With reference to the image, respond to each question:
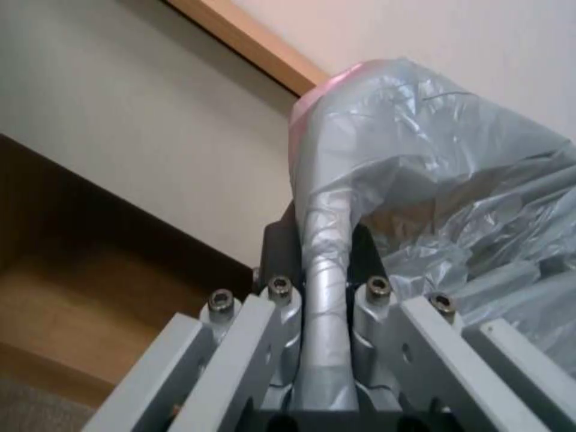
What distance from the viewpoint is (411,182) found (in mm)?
145

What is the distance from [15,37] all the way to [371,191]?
28.8cm

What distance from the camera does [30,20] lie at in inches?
8.85

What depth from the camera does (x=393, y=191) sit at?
0.474 ft

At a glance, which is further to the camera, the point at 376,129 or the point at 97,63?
the point at 97,63

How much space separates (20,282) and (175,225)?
0.280 meters

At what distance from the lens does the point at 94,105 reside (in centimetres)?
24.7

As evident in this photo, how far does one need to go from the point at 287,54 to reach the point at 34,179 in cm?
37.8

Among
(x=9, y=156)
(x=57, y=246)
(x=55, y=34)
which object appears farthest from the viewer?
(x=57, y=246)

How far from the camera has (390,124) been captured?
0.466ft

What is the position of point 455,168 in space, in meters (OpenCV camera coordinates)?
(0.087, -0.018, 0.151)

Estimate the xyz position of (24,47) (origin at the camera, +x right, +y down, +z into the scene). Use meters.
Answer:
(-0.211, -0.101, 0.231)

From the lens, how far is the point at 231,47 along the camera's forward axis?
23.0cm

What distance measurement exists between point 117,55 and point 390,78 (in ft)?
0.699

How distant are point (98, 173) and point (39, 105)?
60 mm

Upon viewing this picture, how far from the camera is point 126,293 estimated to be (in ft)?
1.522

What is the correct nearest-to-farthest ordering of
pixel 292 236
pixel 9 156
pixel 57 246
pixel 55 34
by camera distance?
1. pixel 292 236
2. pixel 55 34
3. pixel 9 156
4. pixel 57 246

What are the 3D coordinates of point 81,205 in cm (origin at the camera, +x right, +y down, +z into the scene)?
(-37.7, -1.2, 52.7)

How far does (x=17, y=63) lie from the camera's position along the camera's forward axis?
0.235 meters

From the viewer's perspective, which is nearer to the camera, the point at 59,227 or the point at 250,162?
the point at 250,162

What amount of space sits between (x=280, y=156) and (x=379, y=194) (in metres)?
0.135

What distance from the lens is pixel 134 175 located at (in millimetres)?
268
